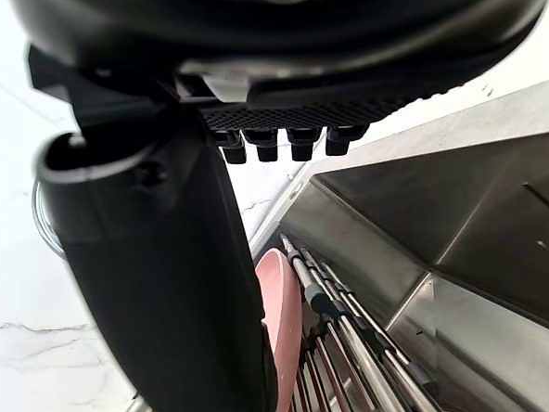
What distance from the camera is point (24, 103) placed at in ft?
1.492

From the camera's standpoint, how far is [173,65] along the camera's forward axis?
52mm

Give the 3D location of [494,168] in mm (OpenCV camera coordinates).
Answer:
(131, -22, 165)

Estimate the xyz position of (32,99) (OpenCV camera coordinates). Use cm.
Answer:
(-38.5, -16.9, 45.5)

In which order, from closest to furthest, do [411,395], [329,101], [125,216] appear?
1. [125,216]
2. [329,101]
3. [411,395]

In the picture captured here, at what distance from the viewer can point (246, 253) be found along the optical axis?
0.069m

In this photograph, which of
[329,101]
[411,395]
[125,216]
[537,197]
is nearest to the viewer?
[125,216]

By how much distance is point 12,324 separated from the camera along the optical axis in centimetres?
47.3

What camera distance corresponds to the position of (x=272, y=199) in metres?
0.532

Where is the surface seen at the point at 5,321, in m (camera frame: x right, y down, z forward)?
(-0.452, 0.194, 0.472)

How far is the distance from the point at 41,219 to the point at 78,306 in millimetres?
157

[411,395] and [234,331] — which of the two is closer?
[234,331]

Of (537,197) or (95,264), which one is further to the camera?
(537,197)

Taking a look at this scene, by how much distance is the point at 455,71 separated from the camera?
0.054 m

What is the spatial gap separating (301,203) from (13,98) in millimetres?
486

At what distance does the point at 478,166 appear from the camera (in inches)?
6.75

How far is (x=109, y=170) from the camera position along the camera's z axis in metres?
0.046

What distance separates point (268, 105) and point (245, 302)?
47 mm

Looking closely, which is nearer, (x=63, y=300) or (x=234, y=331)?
(x=234, y=331)

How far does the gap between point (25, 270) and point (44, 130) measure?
23.2 cm

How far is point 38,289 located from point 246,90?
0.587m

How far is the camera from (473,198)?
19.7cm

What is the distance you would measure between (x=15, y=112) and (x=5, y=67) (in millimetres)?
73
